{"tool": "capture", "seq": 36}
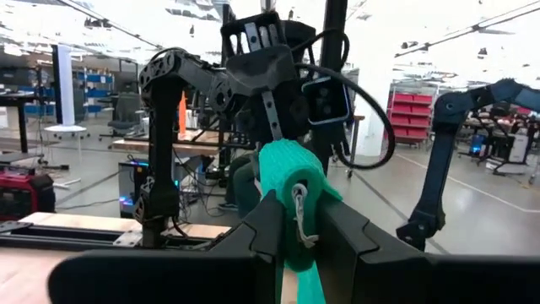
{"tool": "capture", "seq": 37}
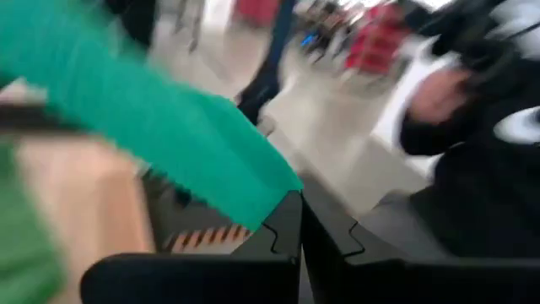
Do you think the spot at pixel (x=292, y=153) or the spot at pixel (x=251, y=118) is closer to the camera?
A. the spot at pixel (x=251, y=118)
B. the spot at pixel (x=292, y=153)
A
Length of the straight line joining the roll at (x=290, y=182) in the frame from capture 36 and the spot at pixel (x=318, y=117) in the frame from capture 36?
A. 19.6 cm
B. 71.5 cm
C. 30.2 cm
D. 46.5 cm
A
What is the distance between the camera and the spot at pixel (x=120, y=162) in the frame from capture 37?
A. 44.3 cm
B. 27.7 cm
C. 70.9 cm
A
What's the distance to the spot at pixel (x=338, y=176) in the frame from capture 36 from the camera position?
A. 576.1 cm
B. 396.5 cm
B
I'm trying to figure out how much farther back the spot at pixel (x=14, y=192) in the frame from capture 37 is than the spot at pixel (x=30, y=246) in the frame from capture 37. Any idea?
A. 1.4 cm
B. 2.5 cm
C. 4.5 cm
C
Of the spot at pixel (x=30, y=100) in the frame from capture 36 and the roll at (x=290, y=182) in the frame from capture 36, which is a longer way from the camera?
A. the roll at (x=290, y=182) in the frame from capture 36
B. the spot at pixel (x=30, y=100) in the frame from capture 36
B
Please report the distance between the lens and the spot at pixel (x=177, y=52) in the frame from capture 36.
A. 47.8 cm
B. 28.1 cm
A
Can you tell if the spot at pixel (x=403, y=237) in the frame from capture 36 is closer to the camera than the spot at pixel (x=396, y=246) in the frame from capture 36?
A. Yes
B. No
B
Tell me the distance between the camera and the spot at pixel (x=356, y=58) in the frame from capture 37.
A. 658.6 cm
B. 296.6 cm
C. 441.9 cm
C
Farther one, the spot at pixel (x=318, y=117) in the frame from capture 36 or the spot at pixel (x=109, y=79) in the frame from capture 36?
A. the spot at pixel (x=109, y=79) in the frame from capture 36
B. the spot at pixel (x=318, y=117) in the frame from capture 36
A
